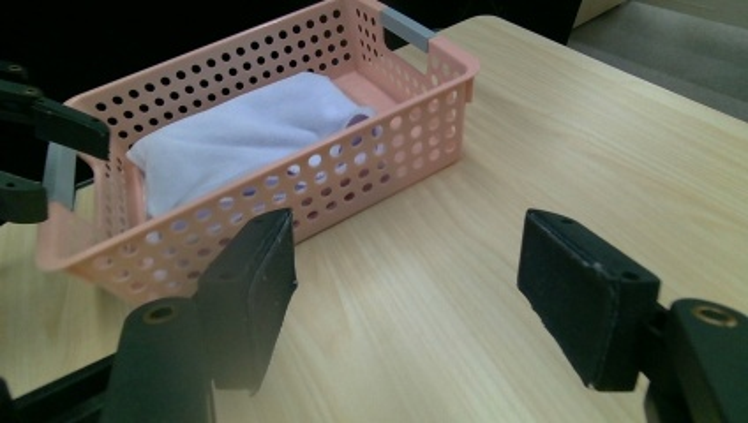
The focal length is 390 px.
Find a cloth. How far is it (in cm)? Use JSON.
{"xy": [239, 133], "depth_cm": 33.1}
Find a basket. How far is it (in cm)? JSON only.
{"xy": [388, 150], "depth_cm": 27.3}
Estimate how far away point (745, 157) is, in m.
0.278
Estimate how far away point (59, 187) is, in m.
0.245
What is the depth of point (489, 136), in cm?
33.9
